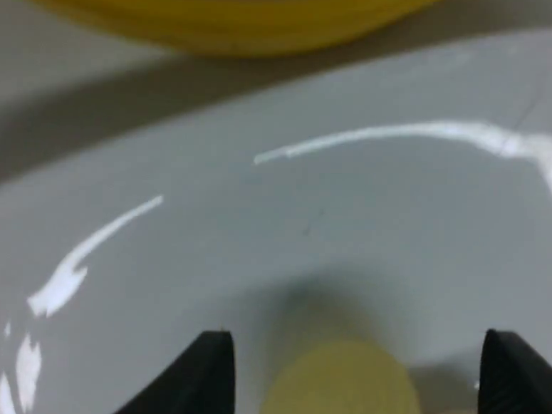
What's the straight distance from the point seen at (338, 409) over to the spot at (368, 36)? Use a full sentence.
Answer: A straight line from the point seen at (338, 409) to the spot at (368, 36) would be 11.3 cm long.
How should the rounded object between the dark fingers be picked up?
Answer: Gently, gripping it from both sides.
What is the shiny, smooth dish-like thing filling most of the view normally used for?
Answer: It looks like a plate or shallow bowl, which would normally be used to hold or serve food.
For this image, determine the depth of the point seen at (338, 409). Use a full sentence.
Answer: By my estimate, the point seen at (338, 409) is 18.6 cm from the camera.
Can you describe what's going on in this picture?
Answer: A blurry close-up shows a glossy grey-white surface with a curved edge and bright reflections. A pale yellow rounded object sits at the bottom between two dark gripper fingers, and part of a brighter yellow curved object shows at the top.
